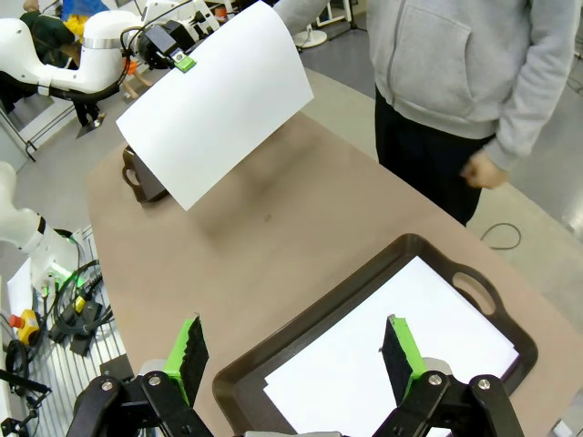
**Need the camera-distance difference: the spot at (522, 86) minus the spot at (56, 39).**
-176.6 centimeters.

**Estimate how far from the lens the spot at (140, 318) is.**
54.4 centimeters.

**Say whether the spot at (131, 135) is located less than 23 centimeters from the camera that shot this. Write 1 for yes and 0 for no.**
0

